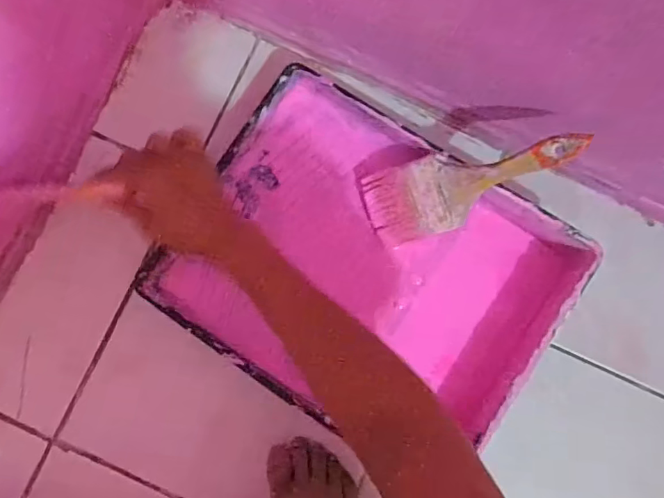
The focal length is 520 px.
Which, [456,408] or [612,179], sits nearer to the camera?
[456,408]

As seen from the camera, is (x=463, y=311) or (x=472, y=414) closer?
(x=472, y=414)

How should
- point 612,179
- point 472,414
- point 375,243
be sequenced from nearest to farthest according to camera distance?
point 472,414, point 375,243, point 612,179

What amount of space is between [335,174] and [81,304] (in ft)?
0.966

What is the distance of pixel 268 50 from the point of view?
1.868 feet

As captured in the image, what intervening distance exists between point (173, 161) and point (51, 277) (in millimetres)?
191

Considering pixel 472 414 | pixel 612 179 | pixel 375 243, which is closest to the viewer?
pixel 472 414

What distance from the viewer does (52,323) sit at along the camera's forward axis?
54.1 centimetres

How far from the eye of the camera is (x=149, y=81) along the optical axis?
0.562 meters

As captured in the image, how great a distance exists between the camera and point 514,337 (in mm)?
489

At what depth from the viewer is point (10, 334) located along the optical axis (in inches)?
21.15

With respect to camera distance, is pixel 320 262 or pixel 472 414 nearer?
pixel 472 414

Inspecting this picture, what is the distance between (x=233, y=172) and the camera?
1.749 ft

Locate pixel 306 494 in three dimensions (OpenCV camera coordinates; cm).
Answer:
(-2.5, 23.7, 50.5)

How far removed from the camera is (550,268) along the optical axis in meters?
0.485

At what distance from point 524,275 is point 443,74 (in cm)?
23.3

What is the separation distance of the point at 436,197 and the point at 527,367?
17.4 centimetres

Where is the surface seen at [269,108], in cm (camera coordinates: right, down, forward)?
(-6.3, -14.3, 53.1)

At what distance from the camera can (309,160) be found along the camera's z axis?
0.535 meters

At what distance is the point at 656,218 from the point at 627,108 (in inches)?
4.88

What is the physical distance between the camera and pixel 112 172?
469 mm

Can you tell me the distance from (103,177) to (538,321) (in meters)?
0.416

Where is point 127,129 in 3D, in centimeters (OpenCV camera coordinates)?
(-21.9, -12.8, 56.0)
